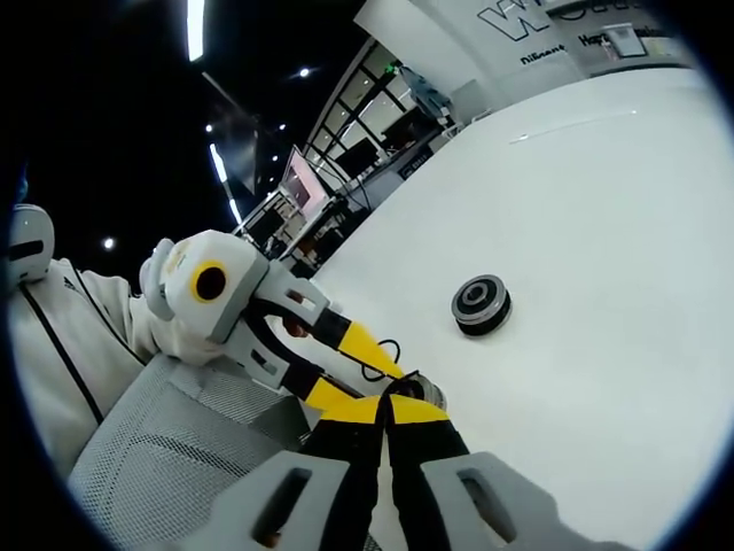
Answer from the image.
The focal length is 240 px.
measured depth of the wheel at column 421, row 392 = 12.8 centimetres.
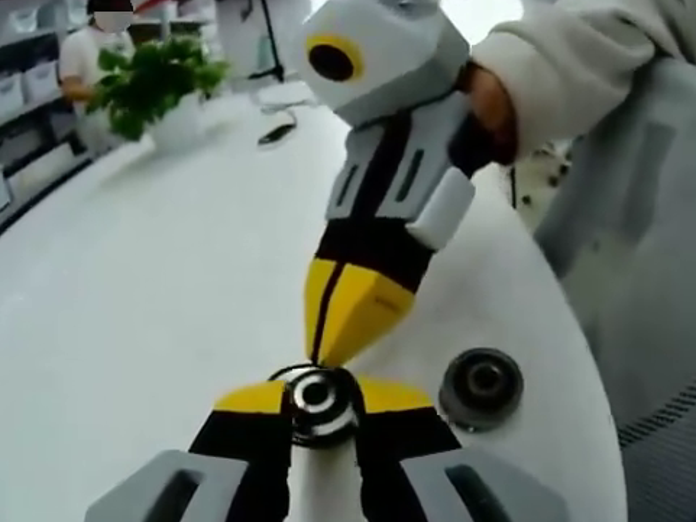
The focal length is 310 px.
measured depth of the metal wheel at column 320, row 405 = 12.8 centimetres.
